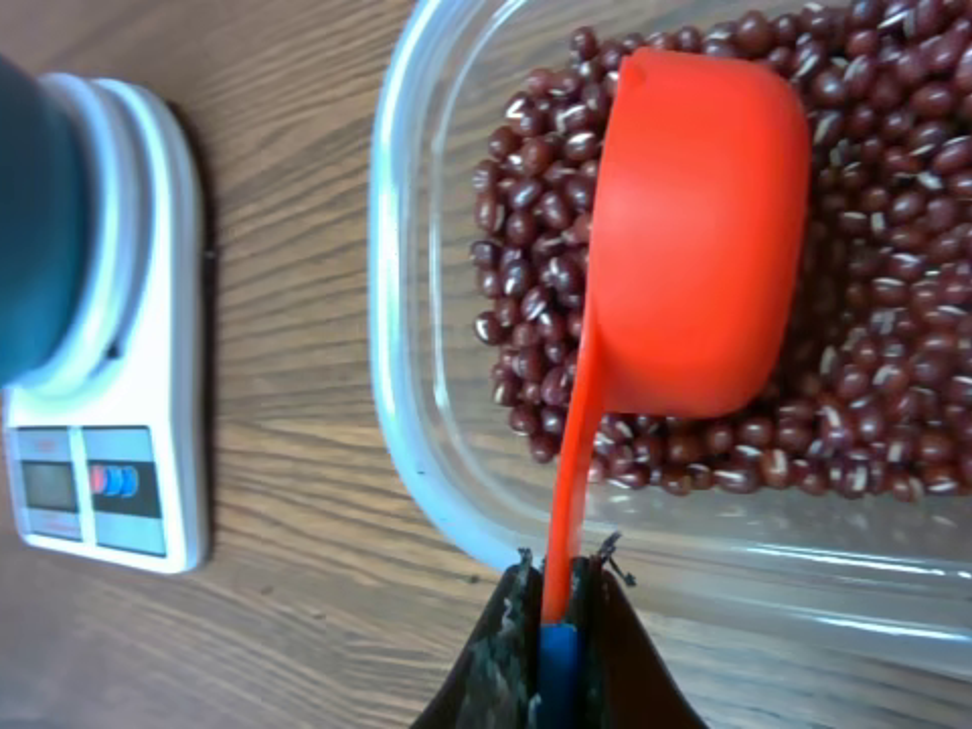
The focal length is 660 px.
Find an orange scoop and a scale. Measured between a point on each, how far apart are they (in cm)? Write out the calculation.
Orange scoop: at (703, 171), depth ≈ 9.4 cm
Scale: at (106, 406), depth ≈ 28.3 cm
Offset across the image ≈ 22.8 cm
Depth offset = 28.3 − 9.4 = 18.9 cm
Distance = √(offset across the image² + depth offset²) = √(22.8² + 18.9²) = 29.6 cm
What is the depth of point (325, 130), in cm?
24.9
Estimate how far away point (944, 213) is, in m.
0.118
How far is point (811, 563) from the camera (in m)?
0.149
